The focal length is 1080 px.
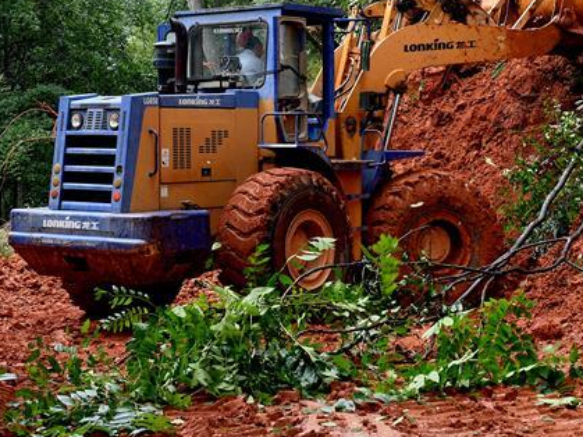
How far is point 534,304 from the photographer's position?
31.0 ft

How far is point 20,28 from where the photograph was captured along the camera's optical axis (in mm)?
21811

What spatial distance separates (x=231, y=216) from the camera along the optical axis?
903cm

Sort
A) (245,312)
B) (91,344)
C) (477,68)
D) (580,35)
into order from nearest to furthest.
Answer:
1. (245,312)
2. (91,344)
3. (580,35)
4. (477,68)

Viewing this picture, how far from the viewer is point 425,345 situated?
790 cm

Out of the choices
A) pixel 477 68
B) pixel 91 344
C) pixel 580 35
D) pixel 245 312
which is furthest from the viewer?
pixel 477 68

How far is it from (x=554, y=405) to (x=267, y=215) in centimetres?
325

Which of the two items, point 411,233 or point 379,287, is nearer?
point 379,287

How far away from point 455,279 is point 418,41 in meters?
3.23

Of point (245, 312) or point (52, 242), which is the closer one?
point (245, 312)

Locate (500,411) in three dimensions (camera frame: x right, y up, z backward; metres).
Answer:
(1.22, -1.12, -6.44)

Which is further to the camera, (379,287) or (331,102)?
(331,102)

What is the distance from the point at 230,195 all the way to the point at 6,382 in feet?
9.48

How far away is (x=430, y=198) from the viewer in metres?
10.5

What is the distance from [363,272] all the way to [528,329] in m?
1.65

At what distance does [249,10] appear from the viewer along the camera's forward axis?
9735mm

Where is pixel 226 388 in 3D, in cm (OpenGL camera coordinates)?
(-41, -107, -690)

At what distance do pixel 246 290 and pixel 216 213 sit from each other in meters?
0.96

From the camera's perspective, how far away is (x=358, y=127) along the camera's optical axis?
10.7 meters

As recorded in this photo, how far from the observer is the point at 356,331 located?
24.7 feet

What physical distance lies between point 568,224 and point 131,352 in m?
4.82

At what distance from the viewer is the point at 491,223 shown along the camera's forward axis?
10.7m

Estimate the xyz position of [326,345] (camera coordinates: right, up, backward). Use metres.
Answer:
(0.25, -0.93, -8.00)
